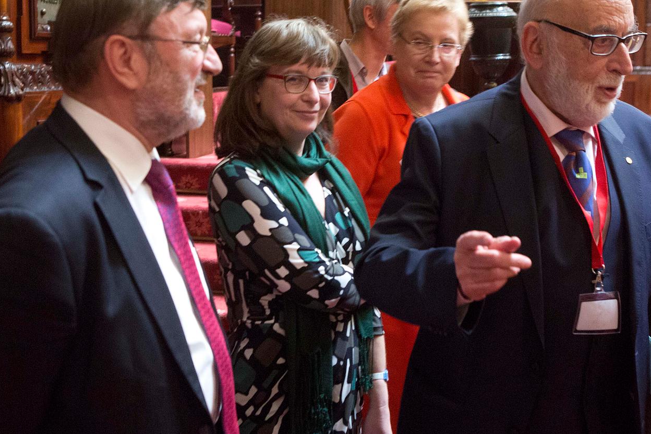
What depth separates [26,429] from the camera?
42.7 inches

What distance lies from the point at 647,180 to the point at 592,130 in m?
0.15

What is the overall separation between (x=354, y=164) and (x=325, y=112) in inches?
12.9

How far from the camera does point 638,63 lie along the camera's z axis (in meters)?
12.3

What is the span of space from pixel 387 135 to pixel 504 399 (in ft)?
3.42

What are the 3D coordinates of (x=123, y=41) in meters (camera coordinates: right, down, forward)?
(-0.30, -0.26, 1.21)

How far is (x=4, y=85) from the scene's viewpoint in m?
3.12

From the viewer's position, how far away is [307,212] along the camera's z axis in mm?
1909

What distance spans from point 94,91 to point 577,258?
3.08ft

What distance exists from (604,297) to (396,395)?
3.12 ft

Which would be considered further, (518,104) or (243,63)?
(243,63)

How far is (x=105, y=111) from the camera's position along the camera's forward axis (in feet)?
4.05

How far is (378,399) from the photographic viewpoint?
2089 mm

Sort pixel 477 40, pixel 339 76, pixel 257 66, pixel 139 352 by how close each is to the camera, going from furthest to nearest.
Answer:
1. pixel 477 40
2. pixel 339 76
3. pixel 257 66
4. pixel 139 352

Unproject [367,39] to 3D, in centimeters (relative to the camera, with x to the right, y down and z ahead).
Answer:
(16, -68, 319)

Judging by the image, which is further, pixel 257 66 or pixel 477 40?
pixel 477 40

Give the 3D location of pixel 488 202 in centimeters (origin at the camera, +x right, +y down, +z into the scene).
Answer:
(31, -3, 160)

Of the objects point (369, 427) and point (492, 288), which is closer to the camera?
point (492, 288)

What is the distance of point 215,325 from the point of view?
1302 mm

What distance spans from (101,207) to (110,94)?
20cm

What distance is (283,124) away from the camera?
198 centimetres

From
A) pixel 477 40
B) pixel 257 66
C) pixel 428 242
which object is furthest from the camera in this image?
pixel 477 40

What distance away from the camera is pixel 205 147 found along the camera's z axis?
488cm
